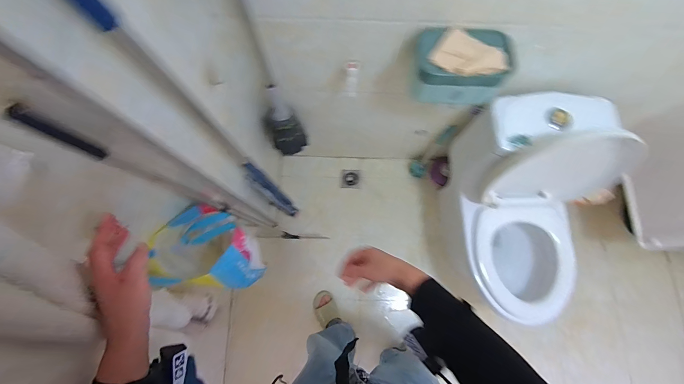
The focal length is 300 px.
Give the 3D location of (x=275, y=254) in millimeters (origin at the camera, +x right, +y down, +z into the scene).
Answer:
(-326, 308, 1472)

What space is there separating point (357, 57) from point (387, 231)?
35.03 inches

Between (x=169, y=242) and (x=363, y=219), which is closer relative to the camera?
(x=169, y=242)

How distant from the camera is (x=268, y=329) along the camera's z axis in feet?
4.646

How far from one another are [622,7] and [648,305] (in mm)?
1533

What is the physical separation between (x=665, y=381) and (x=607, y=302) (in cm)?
39.8

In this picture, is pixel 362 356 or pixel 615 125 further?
pixel 362 356

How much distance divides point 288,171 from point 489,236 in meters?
1.007

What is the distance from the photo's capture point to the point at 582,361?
146.8 centimetres

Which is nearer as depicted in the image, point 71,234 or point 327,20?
point 71,234

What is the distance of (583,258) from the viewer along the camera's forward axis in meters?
1.548

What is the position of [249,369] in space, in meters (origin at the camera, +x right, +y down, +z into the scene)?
(-0.418, 0.803, 1.357)

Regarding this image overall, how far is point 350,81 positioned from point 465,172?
0.565 meters

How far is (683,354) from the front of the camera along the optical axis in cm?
142.5

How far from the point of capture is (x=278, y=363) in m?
1.377

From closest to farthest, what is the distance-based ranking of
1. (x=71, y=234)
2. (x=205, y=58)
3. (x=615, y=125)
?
(x=71, y=234) < (x=205, y=58) < (x=615, y=125)

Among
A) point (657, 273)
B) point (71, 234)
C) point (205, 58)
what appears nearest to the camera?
point (71, 234)

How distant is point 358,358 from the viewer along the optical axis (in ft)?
4.284

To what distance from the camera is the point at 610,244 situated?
1.479 metres

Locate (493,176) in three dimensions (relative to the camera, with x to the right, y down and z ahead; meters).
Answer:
(0.473, -0.049, 0.939)

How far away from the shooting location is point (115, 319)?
0.356 metres

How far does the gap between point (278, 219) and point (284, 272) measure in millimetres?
262

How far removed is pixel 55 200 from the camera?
0.512 m
